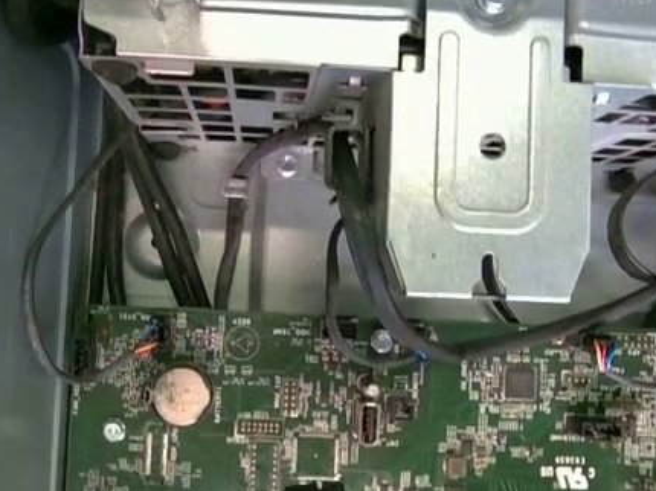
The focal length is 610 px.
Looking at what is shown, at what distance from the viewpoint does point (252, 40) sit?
0.468ft

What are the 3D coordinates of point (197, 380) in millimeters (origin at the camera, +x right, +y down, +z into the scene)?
(-45, 47, 207)

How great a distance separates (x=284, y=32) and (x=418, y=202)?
5.1cm

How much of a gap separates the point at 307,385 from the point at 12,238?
0.362 ft

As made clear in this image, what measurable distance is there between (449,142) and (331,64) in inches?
1.31

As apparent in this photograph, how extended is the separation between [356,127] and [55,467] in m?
0.152

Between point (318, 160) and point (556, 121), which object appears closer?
point (556, 121)

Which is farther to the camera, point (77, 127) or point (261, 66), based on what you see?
point (77, 127)

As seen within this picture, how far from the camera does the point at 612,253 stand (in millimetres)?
222

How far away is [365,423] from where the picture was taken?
20.8 centimetres

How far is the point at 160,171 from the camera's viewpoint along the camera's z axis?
0.763 ft

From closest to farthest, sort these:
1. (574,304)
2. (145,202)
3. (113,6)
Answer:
(113,6) < (145,202) < (574,304)

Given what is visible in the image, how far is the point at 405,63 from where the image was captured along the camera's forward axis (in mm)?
147

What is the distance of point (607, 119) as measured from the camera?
182 millimetres

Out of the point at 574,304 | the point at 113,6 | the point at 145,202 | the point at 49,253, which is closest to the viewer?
the point at 113,6

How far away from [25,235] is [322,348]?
107mm

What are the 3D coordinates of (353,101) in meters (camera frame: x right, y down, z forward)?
(0.007, -0.039, 0.167)

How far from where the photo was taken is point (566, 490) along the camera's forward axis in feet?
0.739

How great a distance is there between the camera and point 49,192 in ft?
0.614

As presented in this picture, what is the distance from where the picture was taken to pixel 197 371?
209 mm

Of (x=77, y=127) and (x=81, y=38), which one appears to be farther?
(x=77, y=127)

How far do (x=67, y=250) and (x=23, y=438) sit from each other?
0.211ft

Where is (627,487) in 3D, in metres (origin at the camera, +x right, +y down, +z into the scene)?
(0.110, 0.089, 0.228)
